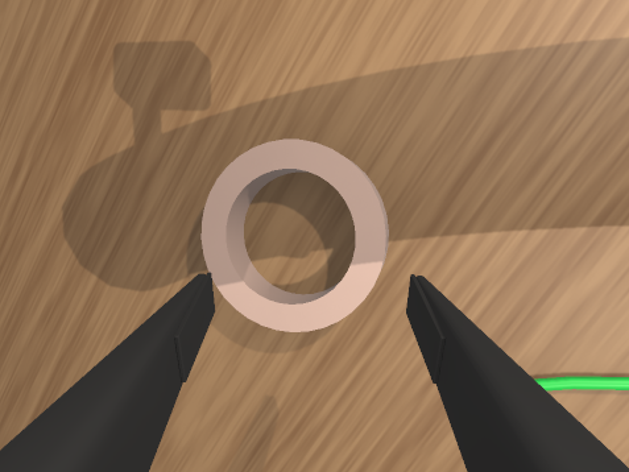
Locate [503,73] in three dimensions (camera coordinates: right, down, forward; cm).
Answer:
(10.0, -8.6, 19.9)

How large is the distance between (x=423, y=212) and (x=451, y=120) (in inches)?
2.07

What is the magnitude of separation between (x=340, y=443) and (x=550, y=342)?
0.137 meters

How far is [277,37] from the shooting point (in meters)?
0.228

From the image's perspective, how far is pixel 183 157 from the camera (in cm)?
25.1

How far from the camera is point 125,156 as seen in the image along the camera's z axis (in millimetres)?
262

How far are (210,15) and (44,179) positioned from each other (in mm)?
171

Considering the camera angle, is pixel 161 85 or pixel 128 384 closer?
pixel 128 384

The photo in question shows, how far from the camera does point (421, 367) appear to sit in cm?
22.4

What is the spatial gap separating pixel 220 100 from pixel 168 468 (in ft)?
0.849

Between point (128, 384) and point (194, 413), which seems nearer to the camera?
point (128, 384)

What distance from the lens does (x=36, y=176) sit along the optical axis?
28.3cm

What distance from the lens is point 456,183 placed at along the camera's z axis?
0.210 metres

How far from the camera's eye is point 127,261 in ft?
0.883

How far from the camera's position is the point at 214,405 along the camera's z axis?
10.29 inches

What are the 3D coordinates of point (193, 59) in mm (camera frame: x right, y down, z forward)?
(-78, -113, 243)

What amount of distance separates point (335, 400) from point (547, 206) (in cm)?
16.6

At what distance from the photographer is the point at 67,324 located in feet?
0.943

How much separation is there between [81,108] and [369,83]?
203mm

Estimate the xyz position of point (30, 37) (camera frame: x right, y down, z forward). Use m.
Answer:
(-0.204, -0.143, 0.274)
